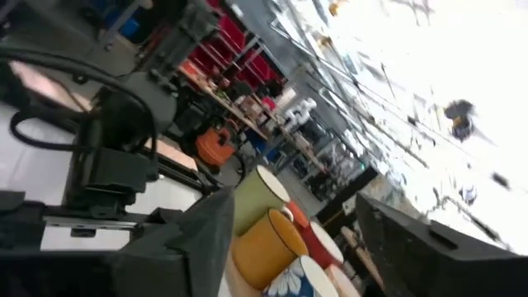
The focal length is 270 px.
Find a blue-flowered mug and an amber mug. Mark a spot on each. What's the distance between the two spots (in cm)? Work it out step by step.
Blue-flowered mug: at (303, 280), depth: about 34.3 cm
Amber mug: at (266, 248), depth: about 41.2 cm
Offset across the image: about 4.9 cm
Depth offset = 41.2 - 34.3 = 6.9 cm
Straight-line distance = sqrt(offset across the image^2 + depth offset^2) = sqrt(4.9^2 + 6.9^2) = 8.5 cm
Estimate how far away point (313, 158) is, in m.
5.321
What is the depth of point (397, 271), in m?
0.075
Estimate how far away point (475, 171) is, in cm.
385.3
